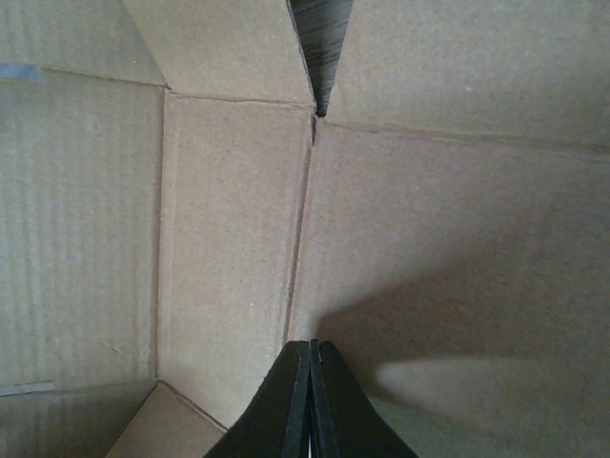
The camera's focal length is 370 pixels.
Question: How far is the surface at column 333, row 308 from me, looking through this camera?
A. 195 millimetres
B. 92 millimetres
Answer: B.

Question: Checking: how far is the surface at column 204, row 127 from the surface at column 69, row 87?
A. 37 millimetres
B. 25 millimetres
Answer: A.

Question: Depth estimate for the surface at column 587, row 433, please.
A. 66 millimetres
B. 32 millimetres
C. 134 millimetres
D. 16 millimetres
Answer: A.

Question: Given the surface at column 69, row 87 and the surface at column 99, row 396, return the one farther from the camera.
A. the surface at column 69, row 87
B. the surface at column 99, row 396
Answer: B.

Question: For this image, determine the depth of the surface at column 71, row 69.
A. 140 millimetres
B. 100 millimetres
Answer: B.

